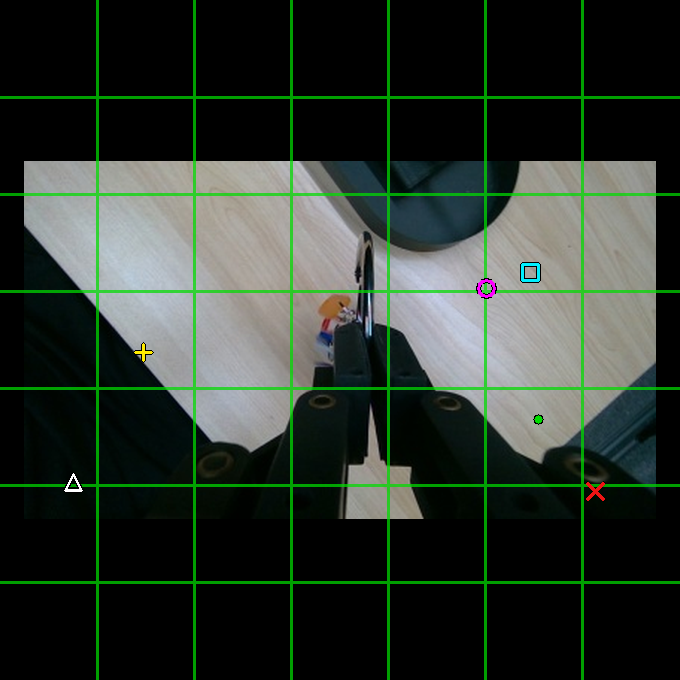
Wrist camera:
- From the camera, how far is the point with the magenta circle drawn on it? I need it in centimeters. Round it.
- ~31 centimetres
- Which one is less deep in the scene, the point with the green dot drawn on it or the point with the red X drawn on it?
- the point with the red X drawn on it
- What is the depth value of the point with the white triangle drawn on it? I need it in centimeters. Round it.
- ~30 centimetres
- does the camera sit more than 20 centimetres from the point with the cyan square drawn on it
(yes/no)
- yes
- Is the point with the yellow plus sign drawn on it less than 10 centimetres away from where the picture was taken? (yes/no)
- no
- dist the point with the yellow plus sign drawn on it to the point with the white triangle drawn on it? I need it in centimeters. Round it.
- ~15 centimetres
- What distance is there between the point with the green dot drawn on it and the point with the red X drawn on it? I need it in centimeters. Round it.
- ~32 centimetres
